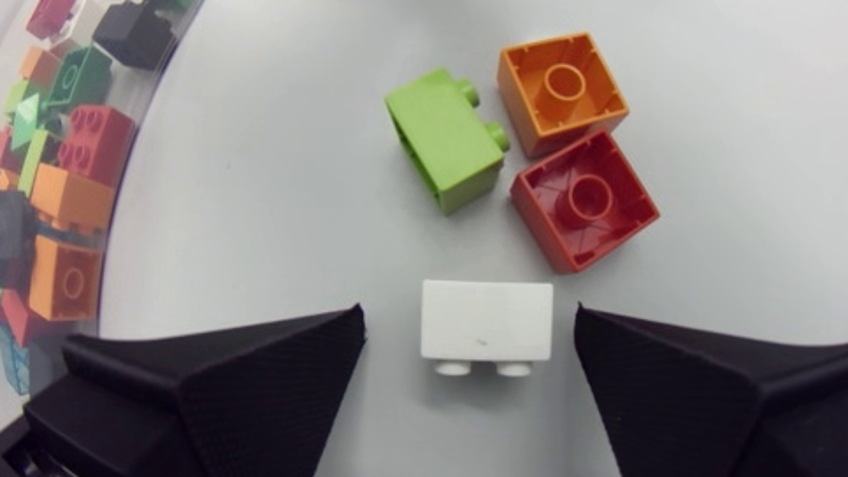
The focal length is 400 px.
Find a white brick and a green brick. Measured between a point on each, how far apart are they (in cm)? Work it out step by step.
White brick: at (485, 323), depth: about 9.2 cm
Green brick: at (445, 139), depth: about 10.0 cm
Difference across the image: about 4.6 cm
Depth difference = 10.0 - 9.2 = 0.8 cm
Distance = sqrt(difference across the image^2 + depth difference^2) = sqrt(4.6^2 + 0.8^2) = 4.7 cm
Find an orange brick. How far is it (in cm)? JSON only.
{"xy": [564, 90], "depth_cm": 12.2}
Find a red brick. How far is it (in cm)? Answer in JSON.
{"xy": [585, 197], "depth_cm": 11.5}
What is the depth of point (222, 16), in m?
0.144
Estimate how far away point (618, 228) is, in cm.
11.3
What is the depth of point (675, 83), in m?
0.140
